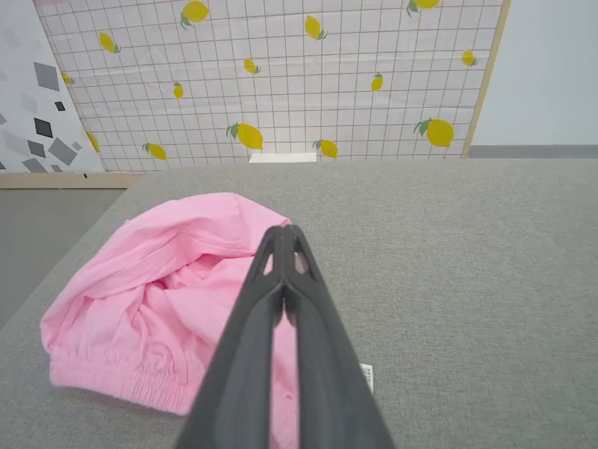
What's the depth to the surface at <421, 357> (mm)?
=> 227
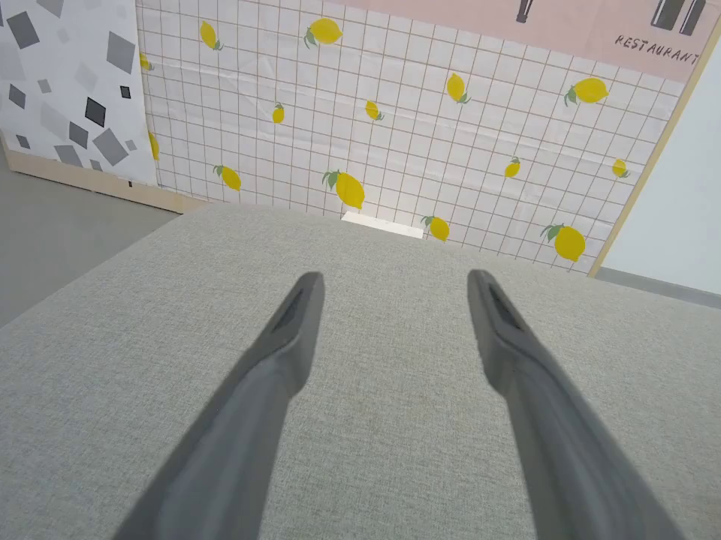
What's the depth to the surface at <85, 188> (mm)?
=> 1142
